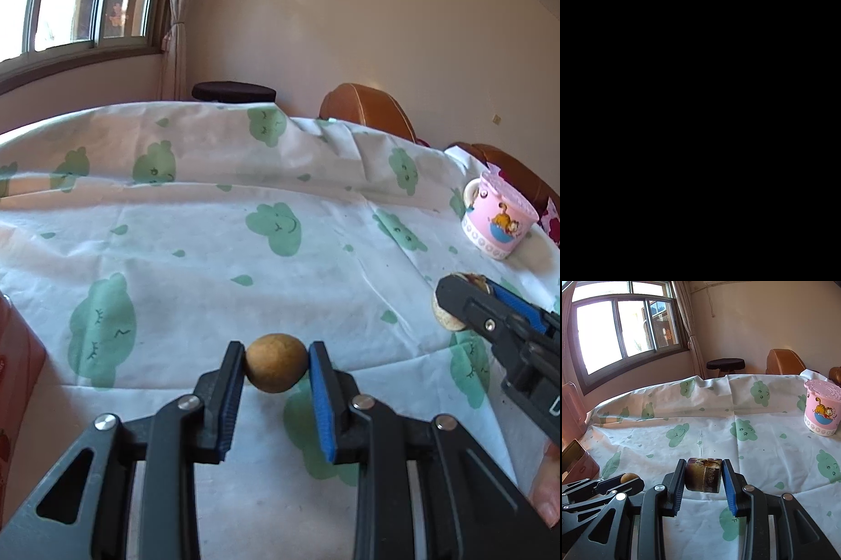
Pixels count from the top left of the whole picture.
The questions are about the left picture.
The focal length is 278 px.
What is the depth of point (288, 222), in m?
0.224
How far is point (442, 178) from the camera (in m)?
0.323
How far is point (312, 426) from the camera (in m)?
0.118
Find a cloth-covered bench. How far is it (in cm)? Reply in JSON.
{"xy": [202, 260], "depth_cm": 17.8}
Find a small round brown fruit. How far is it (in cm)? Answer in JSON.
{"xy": [275, 364], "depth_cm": 10.5}
